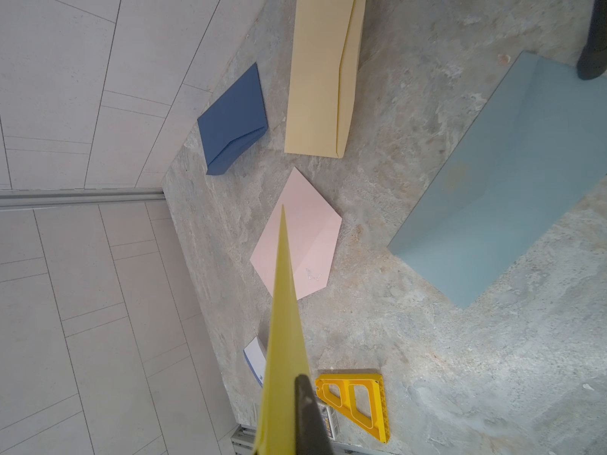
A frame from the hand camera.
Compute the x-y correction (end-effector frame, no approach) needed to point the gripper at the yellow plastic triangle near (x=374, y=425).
Right: 13.0 cm and down: 33.3 cm
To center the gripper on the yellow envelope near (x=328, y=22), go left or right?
Right
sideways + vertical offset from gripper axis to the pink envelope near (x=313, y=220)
Right: 3.5 cm and down: 7.5 cm
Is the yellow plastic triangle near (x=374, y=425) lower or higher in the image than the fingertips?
Lower
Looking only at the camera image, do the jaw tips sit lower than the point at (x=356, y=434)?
No
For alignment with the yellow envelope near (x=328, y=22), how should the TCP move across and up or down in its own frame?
Right: 5.0 cm and up: 18.4 cm
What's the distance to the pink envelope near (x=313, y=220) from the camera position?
43.0 cm
